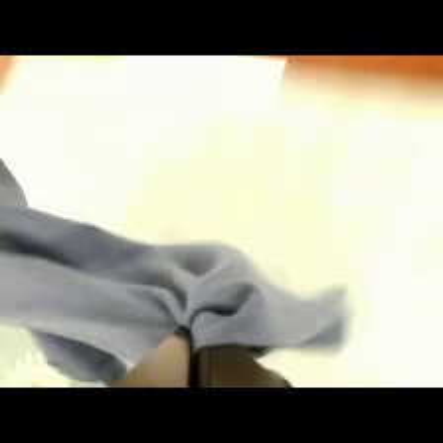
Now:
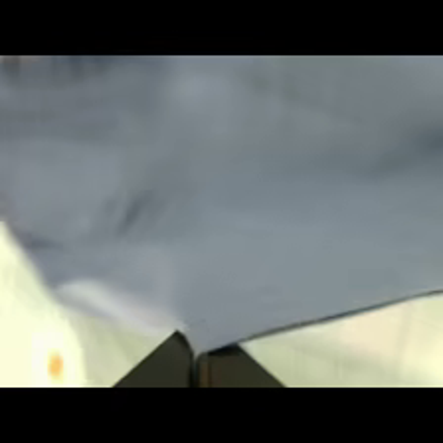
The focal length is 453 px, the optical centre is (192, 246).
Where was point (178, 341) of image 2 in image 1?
on the gripper
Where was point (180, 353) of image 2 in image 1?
on the gripper
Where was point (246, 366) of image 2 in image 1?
on the gripper
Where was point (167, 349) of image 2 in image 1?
on the gripper
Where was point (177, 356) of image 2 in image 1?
on the gripper
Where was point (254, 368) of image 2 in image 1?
on the gripper
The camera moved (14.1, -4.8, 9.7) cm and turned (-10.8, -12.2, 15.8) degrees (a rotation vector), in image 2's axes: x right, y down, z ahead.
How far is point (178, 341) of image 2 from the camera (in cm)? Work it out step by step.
Same point in image 1: it moves with the camera, so can't triangulate
Depth ≈ 16.8 cm
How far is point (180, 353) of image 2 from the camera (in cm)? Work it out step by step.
Same point in image 1: it moves with the camera, so can't triangulate
Depth ≈ 15.7 cm
